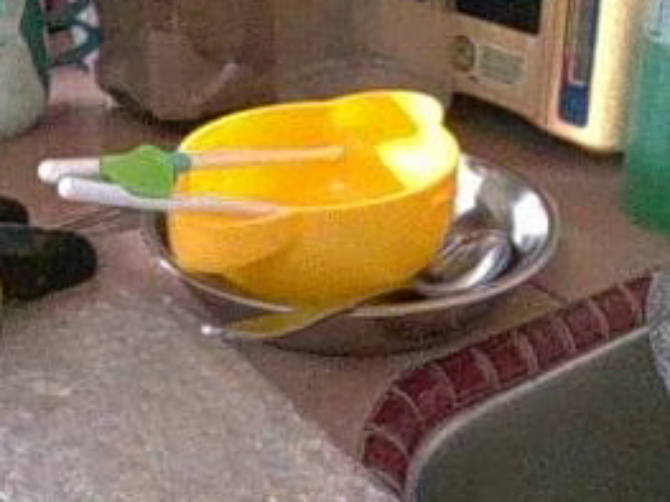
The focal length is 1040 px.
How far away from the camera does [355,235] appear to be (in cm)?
34.8

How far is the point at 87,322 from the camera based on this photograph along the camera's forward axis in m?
0.356

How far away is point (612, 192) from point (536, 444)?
0.146m

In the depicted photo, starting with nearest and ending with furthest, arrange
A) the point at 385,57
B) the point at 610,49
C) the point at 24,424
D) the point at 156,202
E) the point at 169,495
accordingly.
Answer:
the point at 169,495
the point at 24,424
the point at 156,202
the point at 610,49
the point at 385,57

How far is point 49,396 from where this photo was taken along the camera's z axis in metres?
0.315

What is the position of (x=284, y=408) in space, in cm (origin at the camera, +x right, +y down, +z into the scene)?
(-1.6, 4.7, 30.7)

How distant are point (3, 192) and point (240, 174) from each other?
0.531 ft

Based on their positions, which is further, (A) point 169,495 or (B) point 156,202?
(B) point 156,202

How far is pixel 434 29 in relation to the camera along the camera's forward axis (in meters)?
0.510

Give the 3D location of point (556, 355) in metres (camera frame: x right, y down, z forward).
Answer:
(0.081, 0.038, 0.385)

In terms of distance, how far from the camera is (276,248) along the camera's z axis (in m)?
0.343

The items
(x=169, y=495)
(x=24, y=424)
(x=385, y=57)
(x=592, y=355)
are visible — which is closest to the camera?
(x=169, y=495)

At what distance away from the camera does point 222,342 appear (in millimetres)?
343

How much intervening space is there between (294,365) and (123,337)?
0.059 metres

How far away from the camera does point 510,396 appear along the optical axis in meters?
0.372

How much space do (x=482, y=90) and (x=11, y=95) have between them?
0.813 feet

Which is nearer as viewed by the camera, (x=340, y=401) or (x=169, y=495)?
(x=169, y=495)

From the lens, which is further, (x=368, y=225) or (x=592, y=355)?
(x=592, y=355)

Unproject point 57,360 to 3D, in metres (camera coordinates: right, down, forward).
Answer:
(-0.092, 0.036, 0.333)

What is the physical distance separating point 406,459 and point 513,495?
0.248 ft

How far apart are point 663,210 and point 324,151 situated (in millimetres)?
147

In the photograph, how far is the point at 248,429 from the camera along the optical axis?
0.978 ft

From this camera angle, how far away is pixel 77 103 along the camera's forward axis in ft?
1.933
